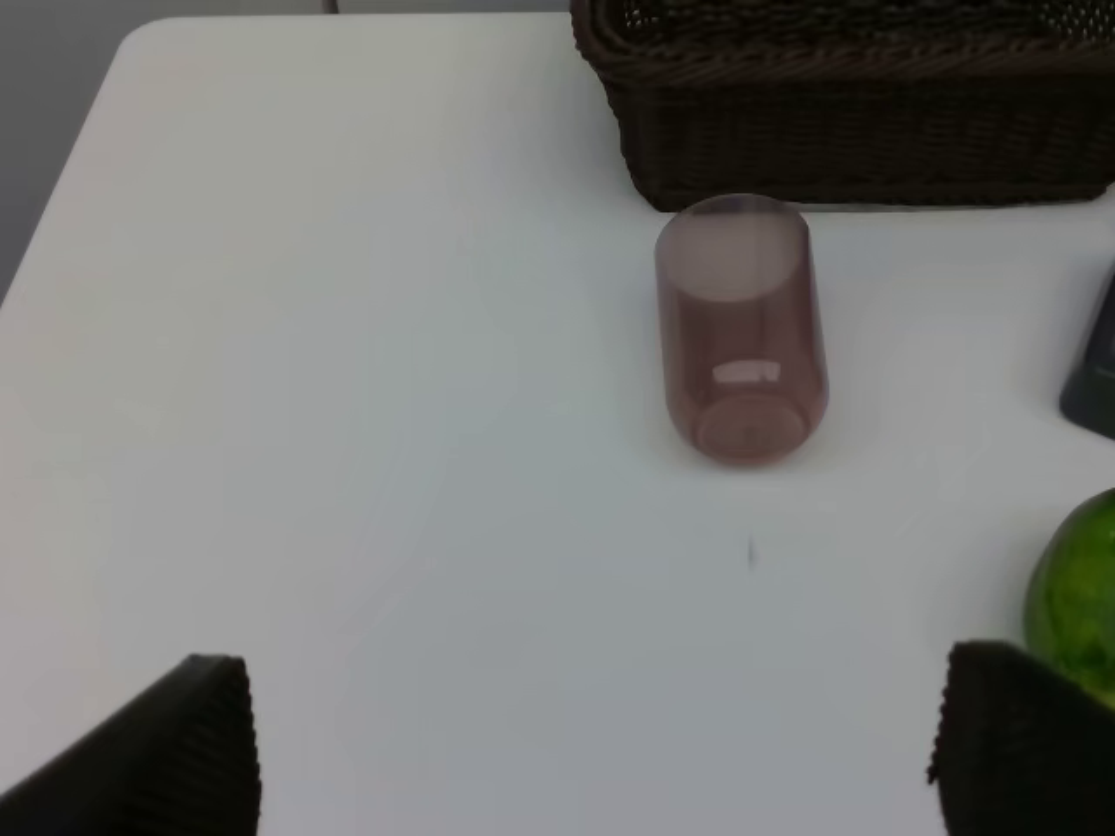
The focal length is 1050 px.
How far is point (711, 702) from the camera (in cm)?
36.3
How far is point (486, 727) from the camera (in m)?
0.360
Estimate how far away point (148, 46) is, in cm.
61.5
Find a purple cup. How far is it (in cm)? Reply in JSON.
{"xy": [736, 331], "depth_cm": 39.6}
